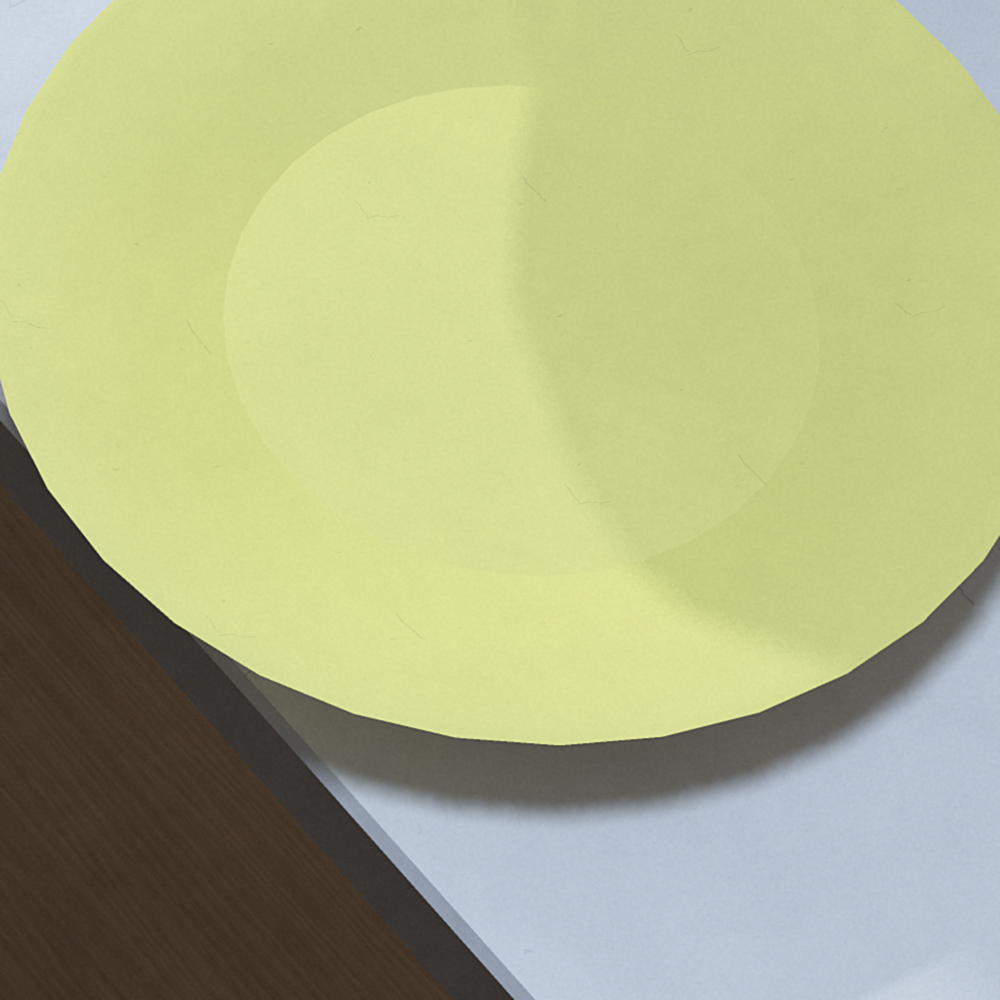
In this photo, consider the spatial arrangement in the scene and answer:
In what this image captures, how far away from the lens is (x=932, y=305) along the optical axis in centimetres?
53.6

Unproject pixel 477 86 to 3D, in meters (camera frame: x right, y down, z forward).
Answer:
(-0.004, -0.081, 0.567)

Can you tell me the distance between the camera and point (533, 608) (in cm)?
50.2

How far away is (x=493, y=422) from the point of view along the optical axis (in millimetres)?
526

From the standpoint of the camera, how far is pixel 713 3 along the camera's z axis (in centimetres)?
56.9

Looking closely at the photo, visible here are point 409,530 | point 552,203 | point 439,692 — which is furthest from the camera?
point 552,203

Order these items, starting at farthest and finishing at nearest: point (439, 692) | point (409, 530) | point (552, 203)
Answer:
1. point (552, 203)
2. point (409, 530)
3. point (439, 692)

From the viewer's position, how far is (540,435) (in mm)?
525

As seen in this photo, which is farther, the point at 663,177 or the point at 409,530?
the point at 663,177

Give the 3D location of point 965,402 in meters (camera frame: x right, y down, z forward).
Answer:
(0.084, -0.018, 0.521)

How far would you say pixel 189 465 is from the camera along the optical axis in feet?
1.668

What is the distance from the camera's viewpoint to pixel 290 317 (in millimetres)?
535

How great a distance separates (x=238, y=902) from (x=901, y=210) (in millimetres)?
791

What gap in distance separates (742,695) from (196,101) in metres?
0.162

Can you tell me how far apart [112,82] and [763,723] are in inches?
6.76

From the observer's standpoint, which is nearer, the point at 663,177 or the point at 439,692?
the point at 439,692

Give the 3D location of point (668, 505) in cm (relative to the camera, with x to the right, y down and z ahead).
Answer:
(3.0, 0.1, 51.9)

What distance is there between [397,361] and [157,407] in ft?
0.152

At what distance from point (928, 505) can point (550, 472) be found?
0.068 m

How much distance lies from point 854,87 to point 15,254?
16.5 centimetres

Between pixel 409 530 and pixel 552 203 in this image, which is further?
pixel 552 203

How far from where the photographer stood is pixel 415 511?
51.5 centimetres

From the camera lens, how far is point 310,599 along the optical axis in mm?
493
